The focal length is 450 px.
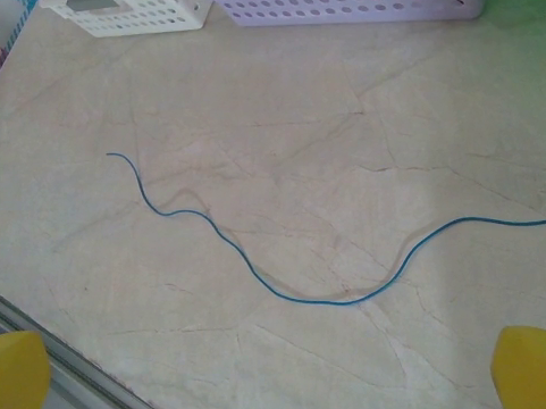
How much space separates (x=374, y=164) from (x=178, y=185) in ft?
0.620

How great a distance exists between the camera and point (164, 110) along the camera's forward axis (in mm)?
471

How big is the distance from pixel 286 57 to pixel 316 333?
0.249m

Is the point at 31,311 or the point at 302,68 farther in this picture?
the point at 31,311

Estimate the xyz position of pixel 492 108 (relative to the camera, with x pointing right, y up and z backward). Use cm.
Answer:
(15.3, 6.7, -31.2)

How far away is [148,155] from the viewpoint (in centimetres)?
46.1

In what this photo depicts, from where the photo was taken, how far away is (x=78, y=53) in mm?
591

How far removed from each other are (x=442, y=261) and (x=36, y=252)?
1.400 ft

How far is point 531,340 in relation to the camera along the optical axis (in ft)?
0.277

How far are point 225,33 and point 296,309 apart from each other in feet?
0.979

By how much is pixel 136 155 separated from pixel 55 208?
126 mm

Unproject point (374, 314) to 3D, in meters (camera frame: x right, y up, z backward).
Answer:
(0.068, -0.074, -0.306)

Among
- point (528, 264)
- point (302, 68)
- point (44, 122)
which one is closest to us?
point (528, 264)

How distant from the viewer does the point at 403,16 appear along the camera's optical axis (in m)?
0.357

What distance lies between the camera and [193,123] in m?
0.445

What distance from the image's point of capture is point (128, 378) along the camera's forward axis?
1.254ft

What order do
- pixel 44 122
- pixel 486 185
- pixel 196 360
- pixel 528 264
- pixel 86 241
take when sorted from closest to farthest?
pixel 528 264 < pixel 486 185 < pixel 196 360 < pixel 86 241 < pixel 44 122

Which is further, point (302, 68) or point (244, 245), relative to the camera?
point (302, 68)

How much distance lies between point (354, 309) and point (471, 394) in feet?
0.278

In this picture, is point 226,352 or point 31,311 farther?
point 31,311

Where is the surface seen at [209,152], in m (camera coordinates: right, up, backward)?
(-0.061, 0.049, -0.422)

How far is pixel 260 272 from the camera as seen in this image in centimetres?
35.6

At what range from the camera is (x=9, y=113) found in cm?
62.9
